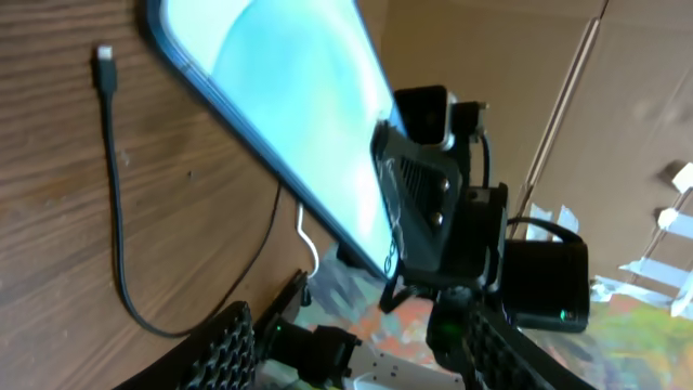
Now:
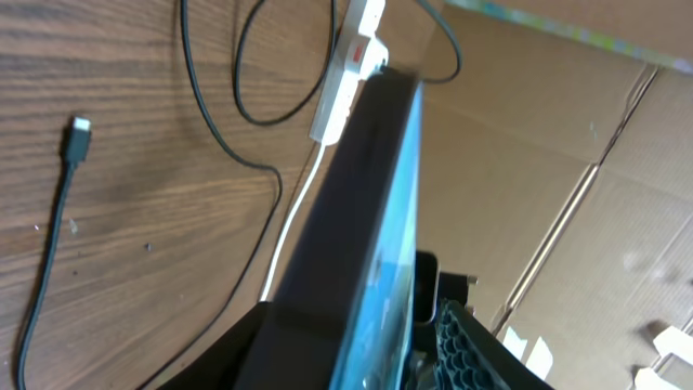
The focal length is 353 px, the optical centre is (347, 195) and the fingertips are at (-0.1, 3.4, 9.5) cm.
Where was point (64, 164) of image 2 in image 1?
[101, 95]
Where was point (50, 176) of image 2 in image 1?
[93, 108]
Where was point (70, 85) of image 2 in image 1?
[82, 14]
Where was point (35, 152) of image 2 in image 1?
[74, 86]
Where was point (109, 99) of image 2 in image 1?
[118, 26]
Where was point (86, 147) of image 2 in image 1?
[114, 77]
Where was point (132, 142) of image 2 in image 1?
[152, 70]
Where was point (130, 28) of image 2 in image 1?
out of view
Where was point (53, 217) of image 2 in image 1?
[107, 149]
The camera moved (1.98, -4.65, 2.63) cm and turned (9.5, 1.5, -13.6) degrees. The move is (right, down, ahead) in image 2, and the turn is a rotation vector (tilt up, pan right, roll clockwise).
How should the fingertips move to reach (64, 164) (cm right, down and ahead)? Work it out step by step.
Same point in image 1: (101, 95)
Lens distortion: small
Corrected for the turn = (101, 95) rotated by (-9.5, -1.5, 13.6) degrees = (122, 100)
Parallax in y = 100 − 164 = -64 px
Pixels from centre = 100 − 195 = -95 px
Depth = (focal length × move down − pixels from centre × move ahead) ÷ parallax = (353 × (-4.65) − (-95) × 2.63) ÷ (-64) = (-1641.45 − (-249.85)) ÷ (-64) = -1391.6 ÷ (-64) = 21.7 cm
Right of the camera ≈ -17.7 cm
Down from the camera ≈ -2.0 cm
Offset = (right, down, depth) − fingertips = (-17.7, -2.0, 21.7) − (-0.1, 3.4, 9.5) = (-17.6, -5.4, 12.2) cm
Between the fingers? no
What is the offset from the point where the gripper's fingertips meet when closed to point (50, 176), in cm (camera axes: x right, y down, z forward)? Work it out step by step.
Same point in image 1: (93, 108)
Lens distortion: small
Corrected for the turn = (93, 108) rotated by (-9.5, -1.5, 13.6) degrees = (110, 110)
Parallax in y = 110 − 176 = -66 px
Pixels from centre = 110 − 195 = -85 px
Depth = (focal length × move down − pixels from centre × move ahead) ÷ parallax = (353 × (-4.65) − (-85) × 2.63) ÷ (-66) = (-1641.45 − (-223.55)) ÷ (-66) = -1417.9 ÷ (-66) = 21.5 cm
Right of the camera ≈ -18.4 cm
Down from the camera ≈ -1.2 cm
Offset = (right, down, depth) − fingertips = (-18.4, -1.2, 21.5) − (-0.1, 3.4, 9.5) = (-18.3, -4.6, 12.0) cm
Between the fingers? no
